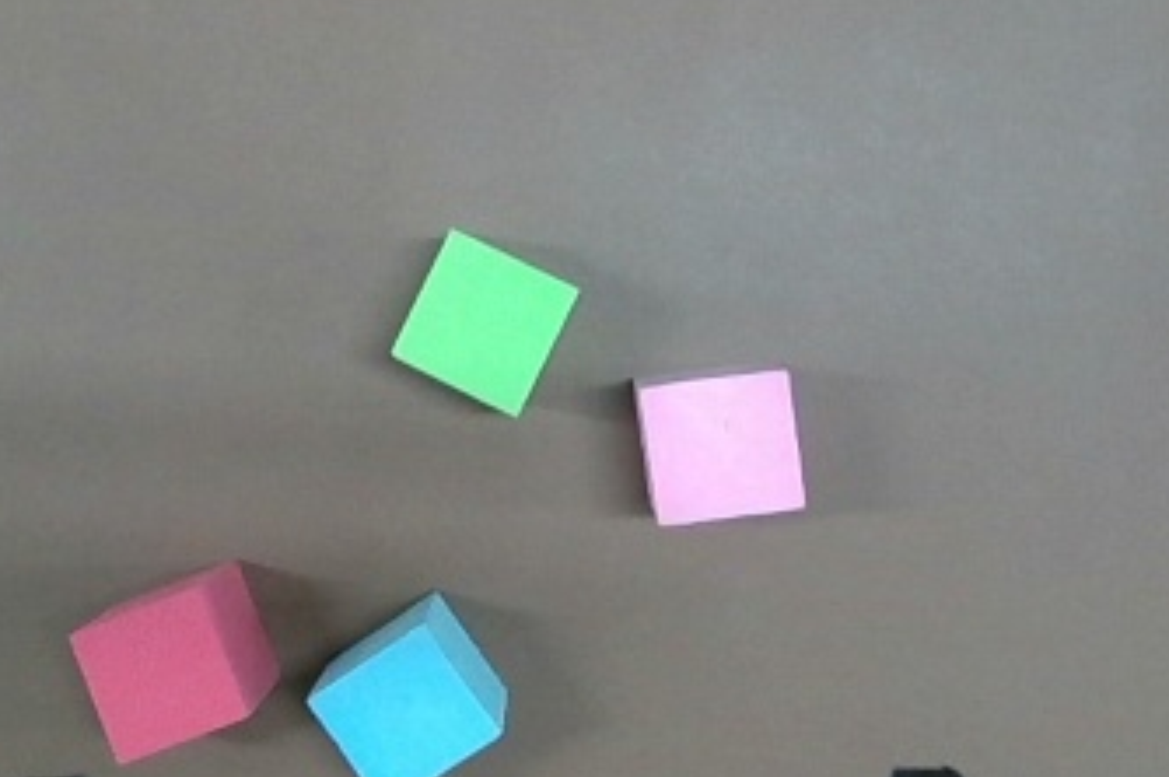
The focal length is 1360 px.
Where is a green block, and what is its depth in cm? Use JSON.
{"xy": [488, 313], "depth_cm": 56.4}
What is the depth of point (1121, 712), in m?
0.624
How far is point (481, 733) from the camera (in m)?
0.565
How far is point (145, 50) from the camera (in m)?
0.624
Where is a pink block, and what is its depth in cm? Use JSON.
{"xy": [176, 663], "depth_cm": 56.6}
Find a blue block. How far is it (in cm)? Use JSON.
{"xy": [411, 698], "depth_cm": 56.5}
